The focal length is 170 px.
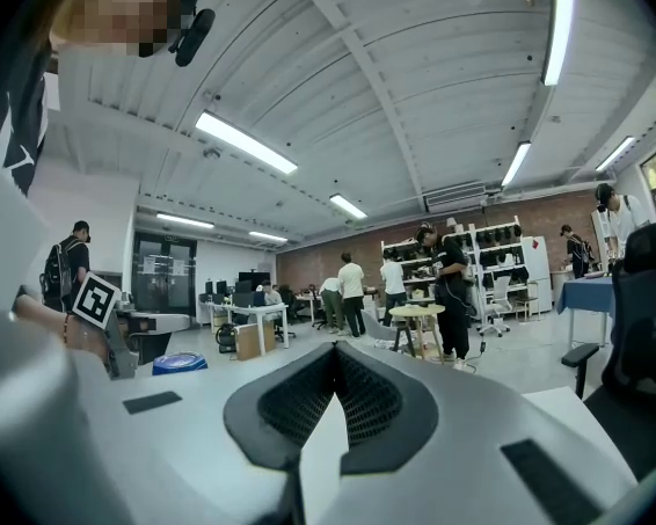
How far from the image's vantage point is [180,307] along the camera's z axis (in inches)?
164.41

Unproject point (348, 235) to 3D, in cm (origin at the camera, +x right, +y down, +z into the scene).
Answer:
(62.1, -81.9, 531.1)

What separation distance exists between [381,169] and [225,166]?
8.287ft

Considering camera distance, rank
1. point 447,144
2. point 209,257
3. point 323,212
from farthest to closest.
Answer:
point 209,257 → point 323,212 → point 447,144

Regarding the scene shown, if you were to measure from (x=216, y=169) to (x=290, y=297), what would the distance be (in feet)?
8.877

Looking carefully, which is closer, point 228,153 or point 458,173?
point 228,153

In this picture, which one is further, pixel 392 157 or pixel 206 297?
pixel 206 297

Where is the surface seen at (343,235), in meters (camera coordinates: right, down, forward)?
(0.482, -0.825, 5.357)

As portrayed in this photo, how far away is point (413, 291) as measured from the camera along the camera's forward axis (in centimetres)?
360.5

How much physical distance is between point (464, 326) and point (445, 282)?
0.520 m

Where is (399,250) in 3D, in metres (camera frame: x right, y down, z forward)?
(1.652, -0.264, 3.874)

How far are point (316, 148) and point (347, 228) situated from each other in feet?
10.788

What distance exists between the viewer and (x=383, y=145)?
7.001 feet

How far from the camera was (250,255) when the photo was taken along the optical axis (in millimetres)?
6316

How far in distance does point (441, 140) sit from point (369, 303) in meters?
3.632

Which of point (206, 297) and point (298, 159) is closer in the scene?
point (298, 159)

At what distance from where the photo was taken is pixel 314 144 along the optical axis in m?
2.087

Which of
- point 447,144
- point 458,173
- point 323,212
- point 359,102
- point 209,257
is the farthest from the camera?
point 209,257

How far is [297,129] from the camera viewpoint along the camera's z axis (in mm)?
1813

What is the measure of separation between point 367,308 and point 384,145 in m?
3.513

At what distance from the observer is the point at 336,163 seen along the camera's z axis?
2.530 metres

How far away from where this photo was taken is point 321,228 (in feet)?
17.975

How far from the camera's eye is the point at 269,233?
4923 millimetres
